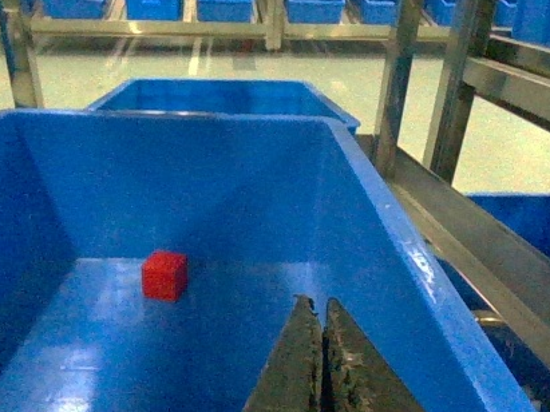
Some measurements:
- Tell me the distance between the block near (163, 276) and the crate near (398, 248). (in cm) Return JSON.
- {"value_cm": 30.3}
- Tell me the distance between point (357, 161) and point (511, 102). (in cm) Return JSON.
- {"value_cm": 47.8}
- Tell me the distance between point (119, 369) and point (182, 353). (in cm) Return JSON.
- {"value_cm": 5.3}
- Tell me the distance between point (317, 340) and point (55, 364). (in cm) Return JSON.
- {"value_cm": 41.9}
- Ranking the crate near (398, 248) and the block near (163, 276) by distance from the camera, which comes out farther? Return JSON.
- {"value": "block"}
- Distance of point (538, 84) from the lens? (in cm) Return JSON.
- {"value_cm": 72.3}
